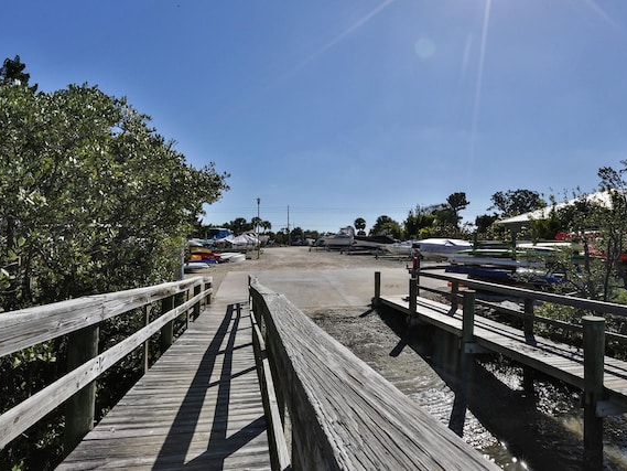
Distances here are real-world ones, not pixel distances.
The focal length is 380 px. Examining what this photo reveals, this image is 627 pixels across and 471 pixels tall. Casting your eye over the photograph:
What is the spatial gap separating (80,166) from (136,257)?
7.16ft

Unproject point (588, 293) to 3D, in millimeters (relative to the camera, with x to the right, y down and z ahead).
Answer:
(5275, 1120, 7177)

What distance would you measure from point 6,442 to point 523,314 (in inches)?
242

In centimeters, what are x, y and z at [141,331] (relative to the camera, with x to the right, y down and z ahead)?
(-160, 89, 359)

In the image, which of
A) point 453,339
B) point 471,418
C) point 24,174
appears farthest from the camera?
point 453,339

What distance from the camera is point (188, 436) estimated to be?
286cm

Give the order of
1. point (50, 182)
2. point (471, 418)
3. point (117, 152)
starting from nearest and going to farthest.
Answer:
point (50, 182), point (471, 418), point (117, 152)

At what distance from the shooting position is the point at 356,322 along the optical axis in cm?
938

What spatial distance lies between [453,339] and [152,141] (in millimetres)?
7217

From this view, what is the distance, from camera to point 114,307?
2.99 m

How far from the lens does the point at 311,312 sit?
10.1m

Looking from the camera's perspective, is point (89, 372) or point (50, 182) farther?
point (50, 182)

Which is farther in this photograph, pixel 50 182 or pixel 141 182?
pixel 141 182

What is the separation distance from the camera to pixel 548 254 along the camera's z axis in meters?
8.15

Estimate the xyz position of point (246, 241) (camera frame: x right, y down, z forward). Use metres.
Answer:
(-7.01, 0.59, 40.04)

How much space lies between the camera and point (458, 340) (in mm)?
6844

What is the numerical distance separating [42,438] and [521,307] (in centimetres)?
966

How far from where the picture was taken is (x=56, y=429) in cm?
433

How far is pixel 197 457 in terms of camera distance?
8.38 ft

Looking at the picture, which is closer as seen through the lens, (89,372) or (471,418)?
(89,372)

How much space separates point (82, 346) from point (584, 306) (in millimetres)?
5296

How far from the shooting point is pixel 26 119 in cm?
410

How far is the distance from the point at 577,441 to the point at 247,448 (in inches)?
166
